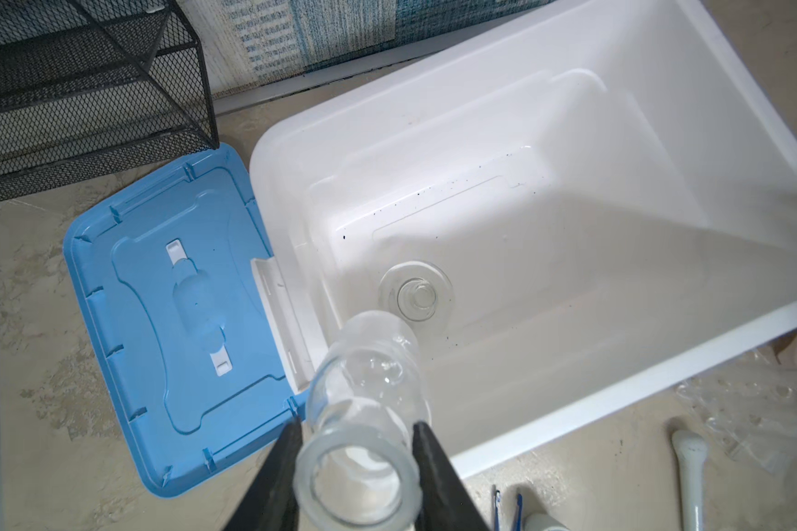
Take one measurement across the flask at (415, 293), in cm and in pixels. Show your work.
Real span ≈ 8.7 cm
Edges: (388, 271), (448, 320)
Span in the image = √((448 - 388)² + (320 - 271)²) = 77 px
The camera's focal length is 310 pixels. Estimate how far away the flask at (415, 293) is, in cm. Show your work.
Depth = focal length · real span / span in the image = 310 · 8.7 / 77 = 35.0 cm
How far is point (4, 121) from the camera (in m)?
0.359
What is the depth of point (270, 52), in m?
0.399
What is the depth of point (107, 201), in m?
0.388
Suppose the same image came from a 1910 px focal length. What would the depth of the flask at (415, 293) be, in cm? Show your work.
Depth = focal length · real span / span in the image = 1910 · 8.7 / 77 = 215.8 cm
